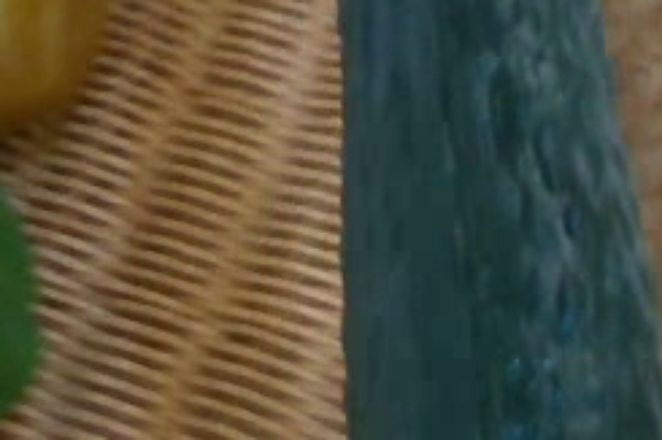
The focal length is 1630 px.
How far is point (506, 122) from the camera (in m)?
0.161
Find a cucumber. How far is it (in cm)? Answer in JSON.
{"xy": [514, 422], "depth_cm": 15.3}
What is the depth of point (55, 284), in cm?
40.2
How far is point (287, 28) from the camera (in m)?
0.421
